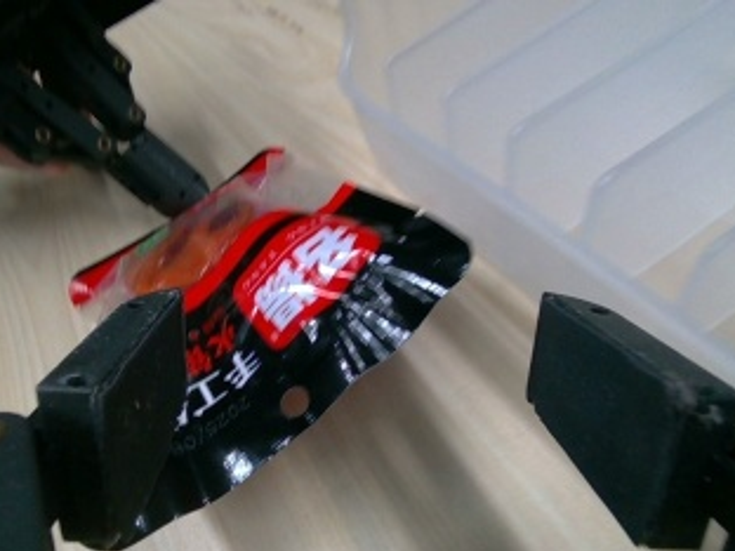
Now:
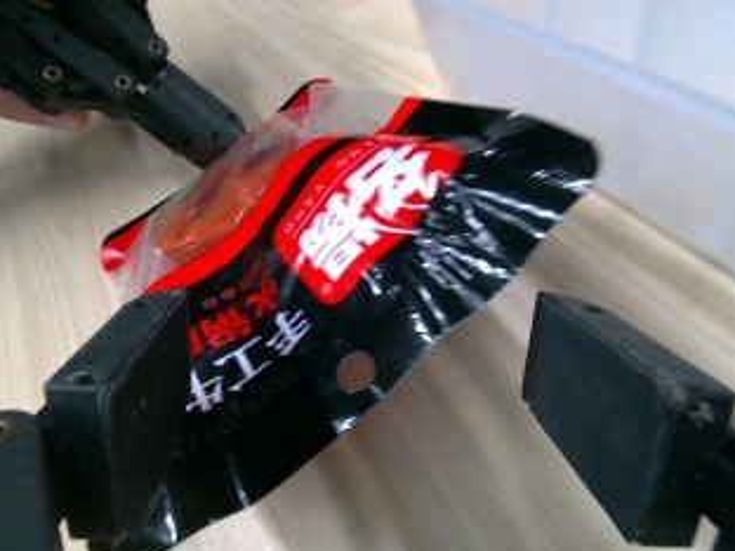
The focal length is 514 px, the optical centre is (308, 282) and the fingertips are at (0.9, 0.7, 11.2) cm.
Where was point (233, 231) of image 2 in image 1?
[198, 282]
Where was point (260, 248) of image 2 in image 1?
[221, 299]
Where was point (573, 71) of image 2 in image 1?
[463, 185]
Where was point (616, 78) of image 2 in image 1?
[489, 195]
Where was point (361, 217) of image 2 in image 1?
[304, 281]
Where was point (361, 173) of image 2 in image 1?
[306, 246]
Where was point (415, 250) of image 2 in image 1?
[344, 311]
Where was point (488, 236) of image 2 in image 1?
[396, 303]
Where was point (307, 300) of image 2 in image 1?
[258, 344]
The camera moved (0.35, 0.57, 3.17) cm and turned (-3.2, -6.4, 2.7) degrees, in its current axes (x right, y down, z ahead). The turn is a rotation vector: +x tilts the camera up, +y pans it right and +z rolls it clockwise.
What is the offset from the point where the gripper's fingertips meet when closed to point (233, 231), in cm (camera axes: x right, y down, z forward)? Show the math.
Same point in image 1: (198, 282)
Lens distortion: small
Without the rotation = (198, 282) rotated by (3.2, 6.4, -2.7) degrees = (256, 257)
Shift in y = 257 − 231 = 26 px
Pixels from centre = 257 − 282 = -25 px
Depth = (focal length × move down − pixels from centre × move ahead) / shift = (514 × 0.57 − (-25) × 3.17) / 26 = (292.98 − (-79.25)) / 26 = 372.23 / 26 = 14.3 cm
Right of the camera = (x − centre x) × depth / focal length = (233 − 308) × 14.3 / 514 = -2.1 cm
Down from the camera = (y − centre y) × depth / focal length = (231 − 282) × 14.3 / 514 = -1.4 cm
From the fingertips = (right, down, depth) − fingertips = (-2.1, -1.4, 14.3) − (0.9, 0.7, 11.2) = (-3.0, -2.1, 3.1) cm
Is that point where the fingertips would close? no
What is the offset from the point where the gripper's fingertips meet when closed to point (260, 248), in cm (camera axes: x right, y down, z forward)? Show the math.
Same point in image 1: (221, 299)
Lens distortion: small
Without the rotation = (221, 299) rotated by (3.2, 6.4, -2.7) degrees = (279, 273)
Shift in y = 273 − 248 = 25 px
Pixels from centre = 273 − 282 = -9 px
Depth = (focal length × move down − pixels from centre × move ahead) / shift = (514 × 0.57 − (-9) × 3.17) / 25 = (292.98 − (-28.53)) / 25 = 321.51 / 25 = 12.9 cm
Right of the camera = (x − centre x) × depth / focal length = (260 − 308) × 12.9 / 514 = -1.2 cm
Down from the camera = (y − centre y) × depth / focal length = (248 − 282) × 12.9 / 514 = -0.9 cm
From the fingertips = (right, down, depth) − fingertips = (-1.2, -0.9, 12.9) − (0.9, 0.7, 11.2) = (-2.1, -1.6, 1.7) cm
Is that point where the fingertips would close? no
